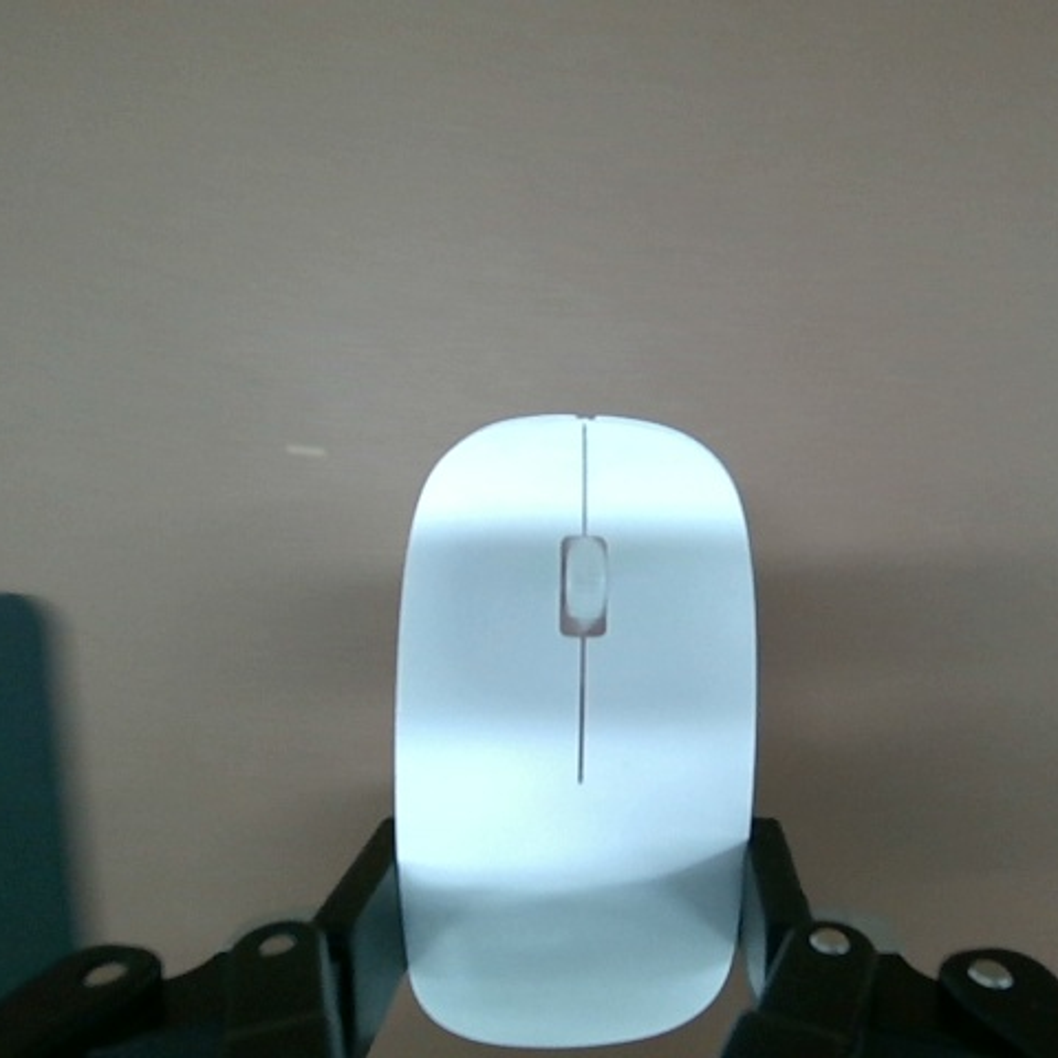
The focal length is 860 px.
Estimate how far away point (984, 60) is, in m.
0.230
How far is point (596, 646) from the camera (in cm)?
13.5
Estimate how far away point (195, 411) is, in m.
0.222
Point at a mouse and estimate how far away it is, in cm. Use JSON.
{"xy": [576, 688], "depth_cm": 13.4}
